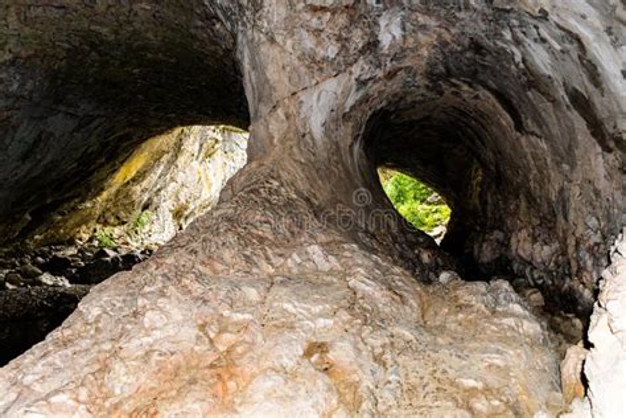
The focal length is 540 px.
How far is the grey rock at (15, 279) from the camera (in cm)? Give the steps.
Edge pixels: (4, 280), (24, 280)
Real size ≈ 24.2 cm
Apparent size = 24 - 4 = 20 px
Depth = focal length * real size / apparent size = 540 * 24.2 / 20 = 653.4 cm
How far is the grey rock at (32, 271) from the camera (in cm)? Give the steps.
Edge pixels: (20, 270), (42, 272)
Real size ≈ 28.0 cm
Apparent size = sqrt((42 - 20)^2 + (272 - 270)^2) = 22 px
Depth = focal length * real size / apparent size = 540 * 28.0 / 22 = 687.3 cm
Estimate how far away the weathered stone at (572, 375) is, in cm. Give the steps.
Edge pixels: (574, 344), (571, 401)
Real size ≈ 19.4 cm
Apparent size = sqrt((574 - 571)^2 + (401 - 344)^2) = 57 px
Depth = focal length * real size / apparent size = 540 * 19.4 / 57 = 183.8 cm
